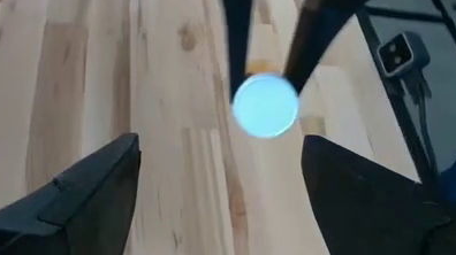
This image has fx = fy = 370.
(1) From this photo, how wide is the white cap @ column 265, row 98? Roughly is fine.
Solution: ~26 millimetres
